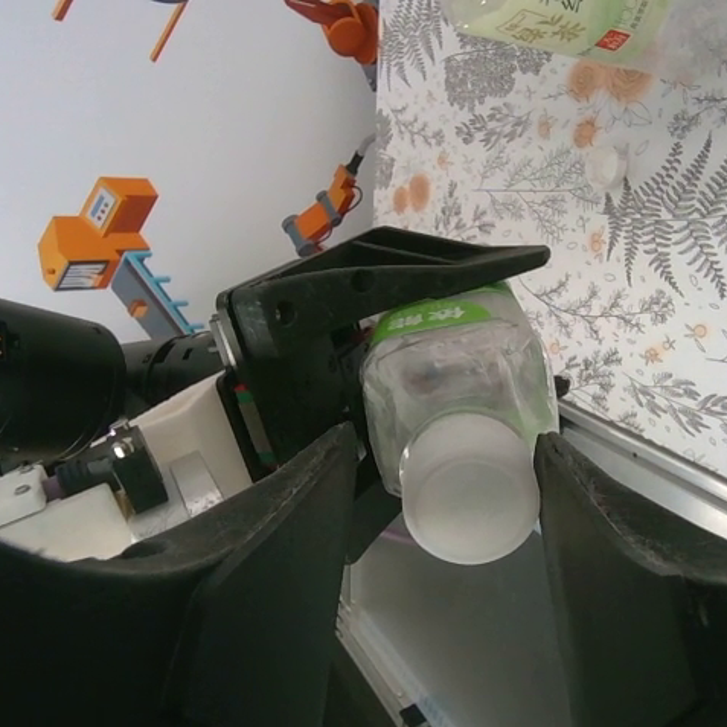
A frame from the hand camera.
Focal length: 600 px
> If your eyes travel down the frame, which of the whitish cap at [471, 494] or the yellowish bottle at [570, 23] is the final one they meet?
The whitish cap.
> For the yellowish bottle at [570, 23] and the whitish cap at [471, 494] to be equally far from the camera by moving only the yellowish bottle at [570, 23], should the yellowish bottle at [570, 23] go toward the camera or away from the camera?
Toward the camera.
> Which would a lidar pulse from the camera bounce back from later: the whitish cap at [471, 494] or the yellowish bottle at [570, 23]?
The yellowish bottle.
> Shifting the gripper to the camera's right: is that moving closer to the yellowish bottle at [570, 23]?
Yes.
